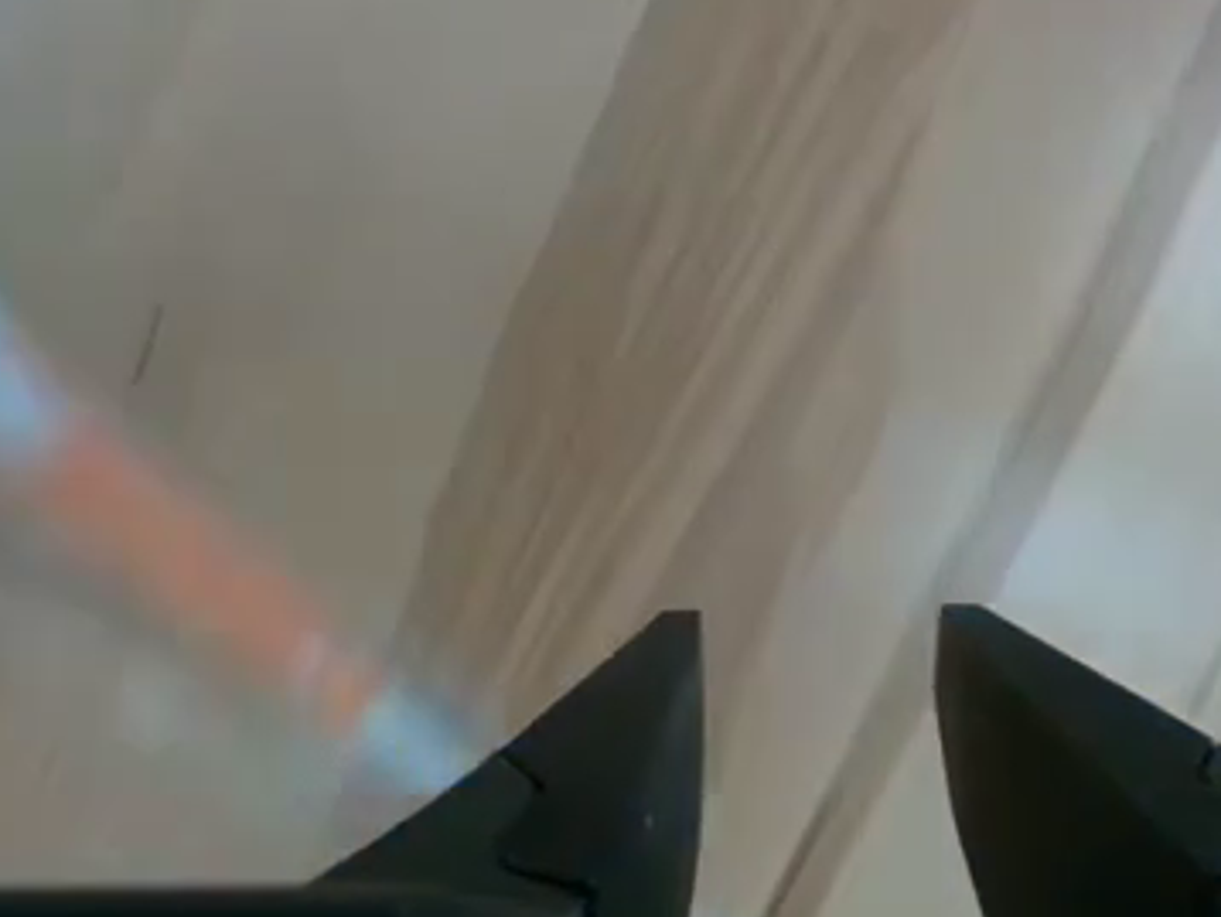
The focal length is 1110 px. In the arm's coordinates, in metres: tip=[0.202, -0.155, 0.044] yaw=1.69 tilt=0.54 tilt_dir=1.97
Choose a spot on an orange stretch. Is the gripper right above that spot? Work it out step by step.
Orange stretch: at (148, 530)
Where the gripper would land: (607, 503)
Error right in the picture ≈ -0.057 m
Error up in the picture ≈ 0.004 m
Picture right, in the arm's axes = (cos(yaw), sin(yaw)) = (cos(1.69), sin(1.69)) = (-0.119, 0.993)
Picture up, in the arm's axes = (-sin(yaw), cos(yaw)) = (-0.993, -0.119)
Move = error right × picture right + error up × picture up = -0.057 × (-0.119, 0.993) + 0.004 × (-0.993, -0.119) = (0.003, -0.057) m
Target = tip + move = (0.202, -0.155) + (0.003, -0.057) = (0.205, -0.212) m
Distance to move = √(0.003² + (-0.057)²) = 0.057 m
Lined up (within 0.02 m)? 0.057 ≥ 0.02, so no
